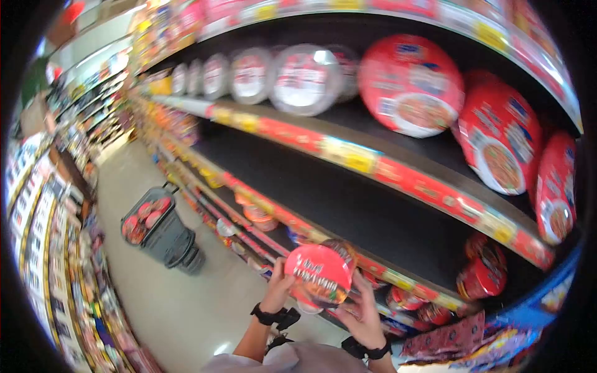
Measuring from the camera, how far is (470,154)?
211mm

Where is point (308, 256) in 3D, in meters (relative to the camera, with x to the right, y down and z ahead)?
(0.019, 0.132, 0.327)

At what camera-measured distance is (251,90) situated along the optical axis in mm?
383

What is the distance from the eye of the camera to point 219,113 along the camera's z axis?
0.432m

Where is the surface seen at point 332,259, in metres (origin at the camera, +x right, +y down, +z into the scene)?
(0.060, 0.128, 0.301)

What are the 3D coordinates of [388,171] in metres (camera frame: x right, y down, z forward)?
(0.128, -0.017, 0.249)

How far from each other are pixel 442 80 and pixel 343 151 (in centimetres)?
22.2

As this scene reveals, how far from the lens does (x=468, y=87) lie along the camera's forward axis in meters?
0.190

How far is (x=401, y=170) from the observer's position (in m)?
0.239

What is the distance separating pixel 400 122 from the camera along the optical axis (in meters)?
0.291

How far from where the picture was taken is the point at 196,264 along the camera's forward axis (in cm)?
128.7

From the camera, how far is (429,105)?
0.247 m

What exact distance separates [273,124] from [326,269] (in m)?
0.281

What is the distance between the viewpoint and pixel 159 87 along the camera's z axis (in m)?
0.703
